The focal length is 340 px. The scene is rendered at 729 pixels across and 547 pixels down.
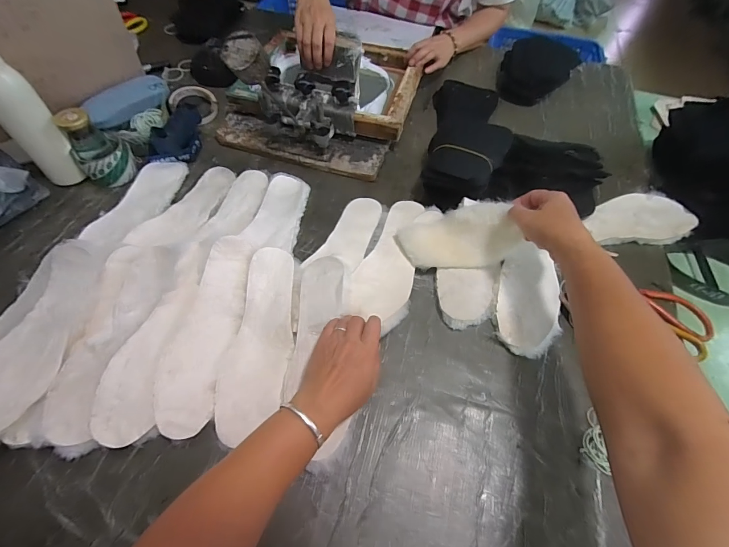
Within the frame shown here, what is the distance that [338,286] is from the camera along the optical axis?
484mm

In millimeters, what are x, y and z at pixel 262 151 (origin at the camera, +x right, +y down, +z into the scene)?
(-201, -241, 682)

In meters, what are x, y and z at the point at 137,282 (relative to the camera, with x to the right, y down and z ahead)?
(-0.317, 0.012, 0.482)

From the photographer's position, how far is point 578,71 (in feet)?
2.783

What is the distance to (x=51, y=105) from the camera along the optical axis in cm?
58.5

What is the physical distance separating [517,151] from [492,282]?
25.1 cm

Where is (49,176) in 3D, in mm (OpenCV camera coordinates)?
(-557, -170, 608)

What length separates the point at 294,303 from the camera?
1.604 feet

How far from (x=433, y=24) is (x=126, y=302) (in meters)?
0.960

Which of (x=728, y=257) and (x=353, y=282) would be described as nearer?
(x=353, y=282)

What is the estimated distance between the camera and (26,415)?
0.395 meters

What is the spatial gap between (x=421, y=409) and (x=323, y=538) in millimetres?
176

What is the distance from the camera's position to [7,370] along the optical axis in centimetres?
40.4

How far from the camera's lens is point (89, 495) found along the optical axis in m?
0.384

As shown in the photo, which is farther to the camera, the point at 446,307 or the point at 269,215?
the point at 269,215

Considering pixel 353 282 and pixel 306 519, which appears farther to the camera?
pixel 353 282

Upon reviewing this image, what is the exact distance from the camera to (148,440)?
412 millimetres

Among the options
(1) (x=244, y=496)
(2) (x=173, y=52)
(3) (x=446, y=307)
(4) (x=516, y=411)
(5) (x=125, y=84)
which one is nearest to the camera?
(1) (x=244, y=496)

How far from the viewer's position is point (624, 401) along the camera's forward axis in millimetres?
286

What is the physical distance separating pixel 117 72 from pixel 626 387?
892mm

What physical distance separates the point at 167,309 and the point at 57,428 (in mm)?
169

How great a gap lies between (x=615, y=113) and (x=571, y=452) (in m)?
0.737

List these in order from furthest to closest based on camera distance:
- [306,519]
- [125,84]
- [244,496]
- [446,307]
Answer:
[125,84]
[446,307]
[306,519]
[244,496]
